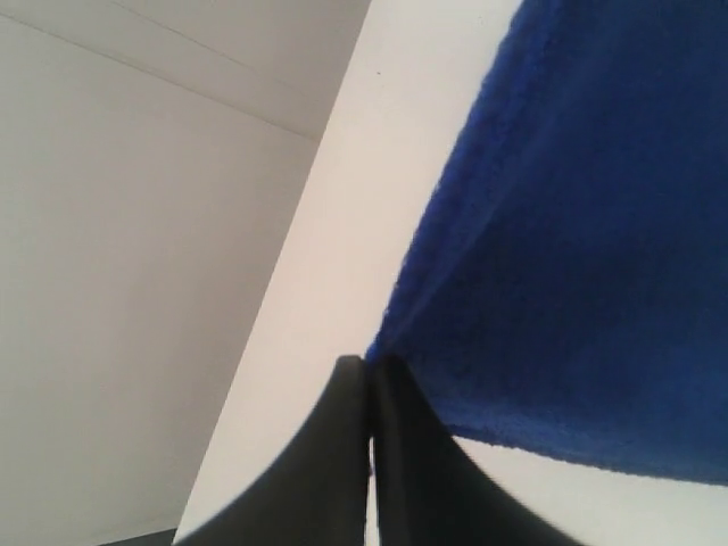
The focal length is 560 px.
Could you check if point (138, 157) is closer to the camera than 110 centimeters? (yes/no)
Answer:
Yes
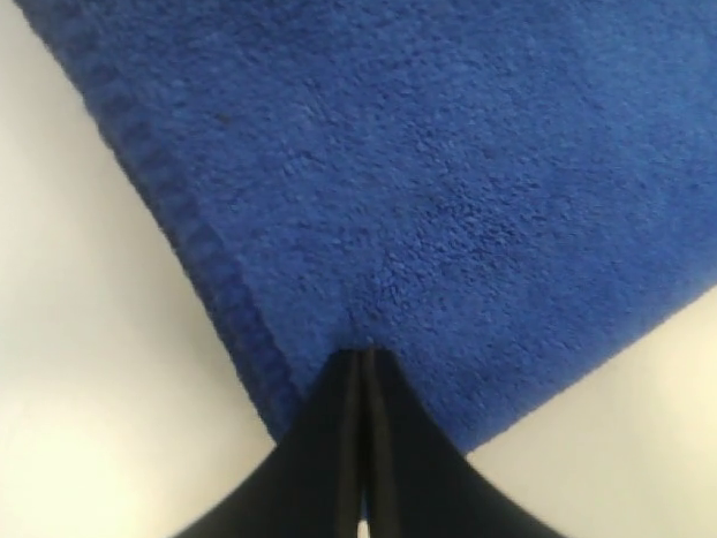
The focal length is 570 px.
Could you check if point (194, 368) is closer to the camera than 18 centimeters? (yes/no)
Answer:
Yes
